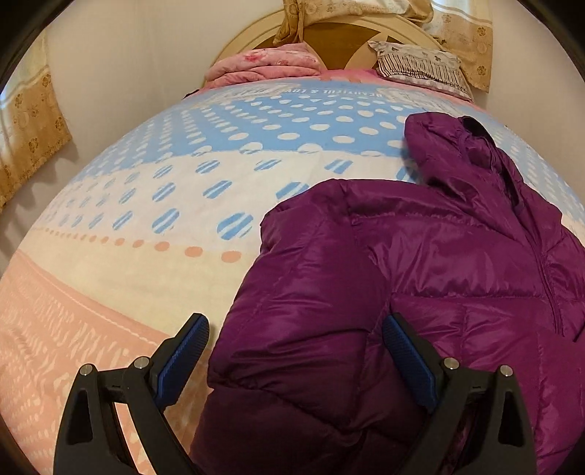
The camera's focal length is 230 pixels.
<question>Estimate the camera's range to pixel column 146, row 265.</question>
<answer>6.0 inches.</answer>
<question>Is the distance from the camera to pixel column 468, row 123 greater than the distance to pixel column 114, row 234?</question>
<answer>Yes.</answer>
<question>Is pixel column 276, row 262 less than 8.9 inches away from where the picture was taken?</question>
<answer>Yes.</answer>
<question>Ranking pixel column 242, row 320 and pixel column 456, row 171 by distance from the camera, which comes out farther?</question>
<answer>Pixel column 456, row 171.</answer>
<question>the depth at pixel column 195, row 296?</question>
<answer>5.3 inches.</answer>
